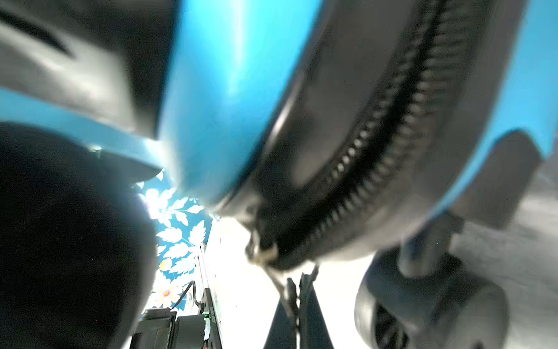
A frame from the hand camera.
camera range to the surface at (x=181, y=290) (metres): 0.77
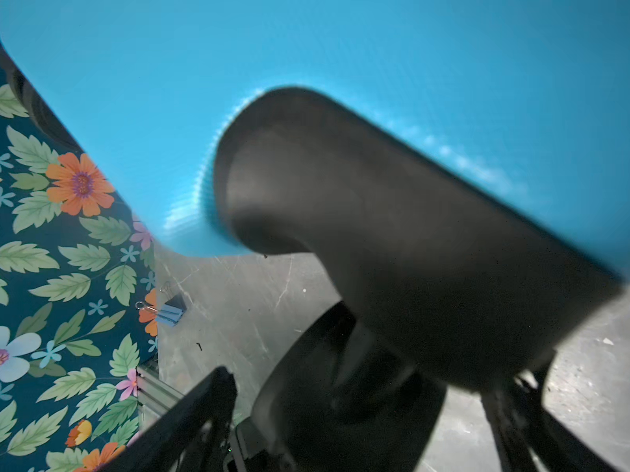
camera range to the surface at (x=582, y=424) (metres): 0.18
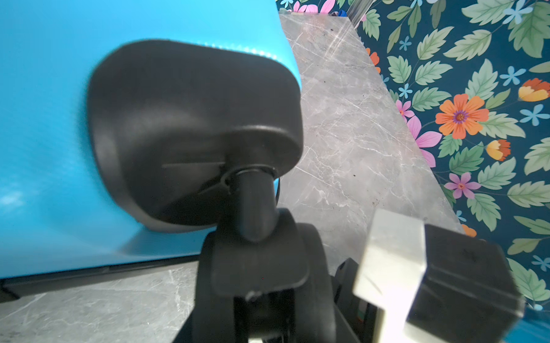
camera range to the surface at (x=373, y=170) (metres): 0.42
